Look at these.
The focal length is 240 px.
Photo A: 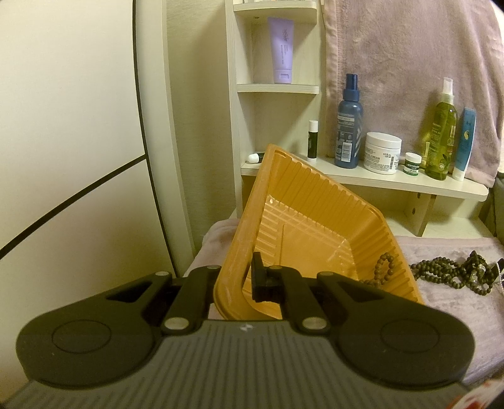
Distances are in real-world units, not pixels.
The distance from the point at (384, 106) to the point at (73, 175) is 22.3 inches.
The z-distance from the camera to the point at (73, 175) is 12.5 inches.
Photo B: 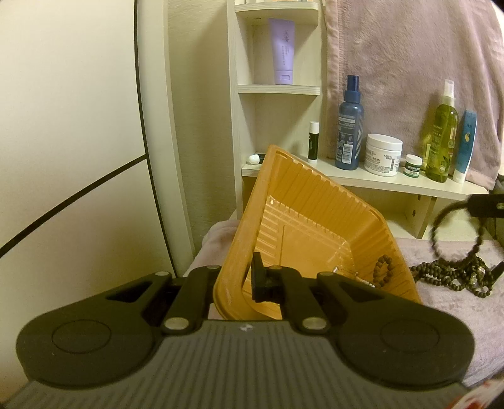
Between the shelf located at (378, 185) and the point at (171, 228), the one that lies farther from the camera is the point at (171, 228).
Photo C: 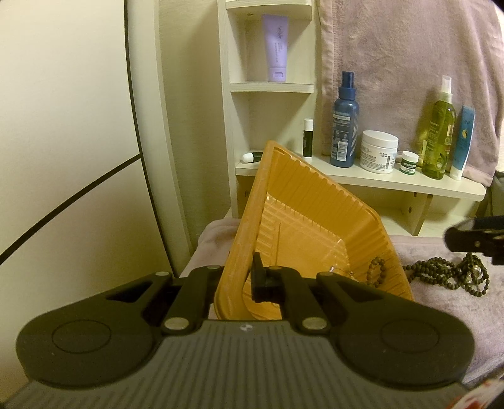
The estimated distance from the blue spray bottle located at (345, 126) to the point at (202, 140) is 12.0 inches.
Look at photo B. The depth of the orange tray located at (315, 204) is 14.1 inches.
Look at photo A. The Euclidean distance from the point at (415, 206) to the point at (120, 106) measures 25.2 inches.
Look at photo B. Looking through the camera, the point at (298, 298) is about 2.9 inches away.
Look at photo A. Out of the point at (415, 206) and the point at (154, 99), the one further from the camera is the point at (154, 99).
